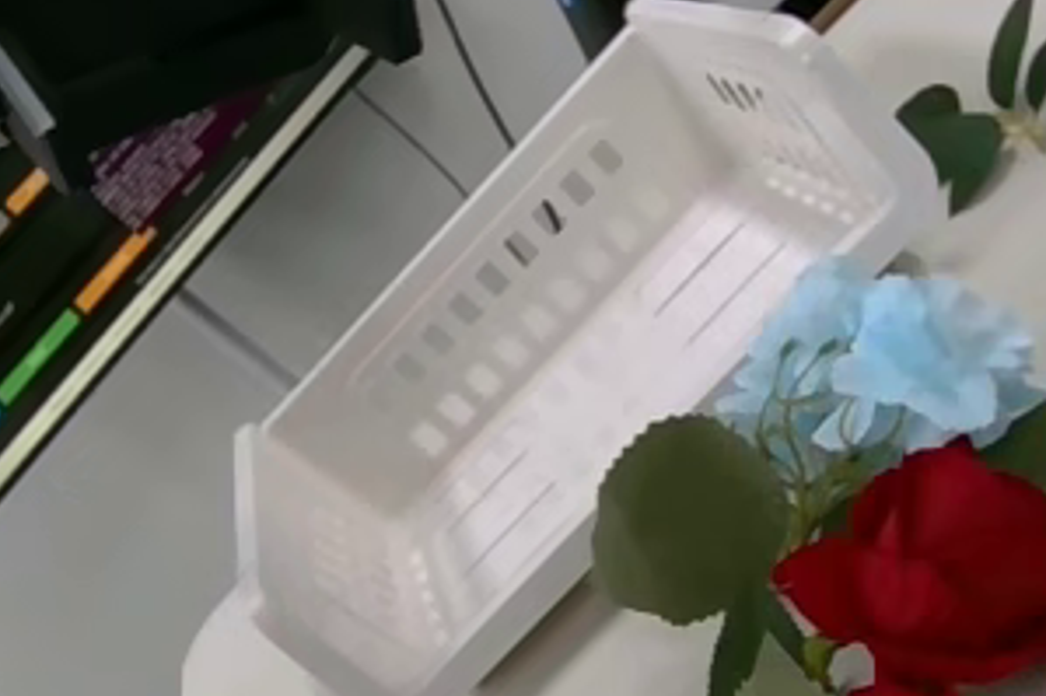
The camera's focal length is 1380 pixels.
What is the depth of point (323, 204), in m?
2.31
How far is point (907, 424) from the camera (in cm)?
44.8
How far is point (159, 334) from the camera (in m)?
2.31
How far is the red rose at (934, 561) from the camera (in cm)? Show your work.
True size ≈ 7.4 cm
Edges: (868, 489), (1031, 667)
Size in pixels = sqrt((1031 - 868)^2 + (667 - 489)^2) = 241 px
Distance from the camera = focal length * true size / size in pixels = 1380 * 7.4 / 241 = 42.4 cm
